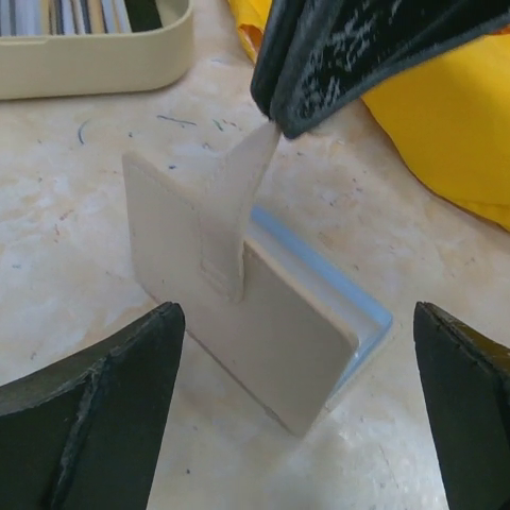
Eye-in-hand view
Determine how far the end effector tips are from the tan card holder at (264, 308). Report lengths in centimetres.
1.2 centimetres.
